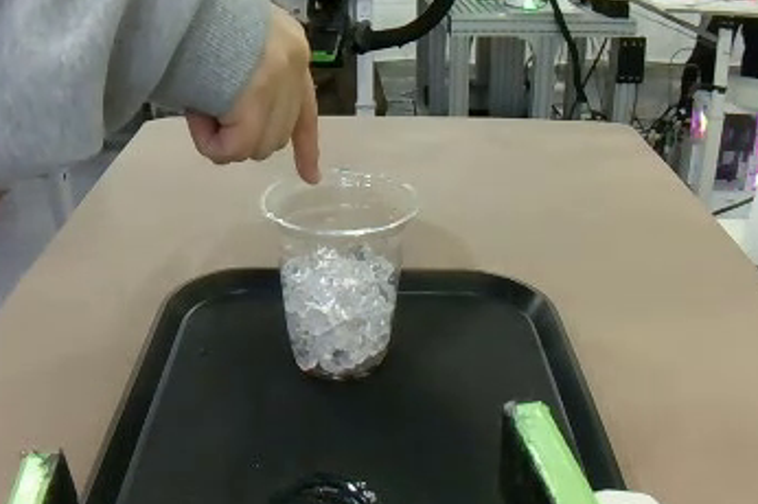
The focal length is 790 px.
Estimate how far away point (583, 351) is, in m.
0.484
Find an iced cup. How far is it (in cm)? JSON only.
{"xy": [340, 268], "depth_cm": 42.4}
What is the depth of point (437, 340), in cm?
50.2
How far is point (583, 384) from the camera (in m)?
0.427
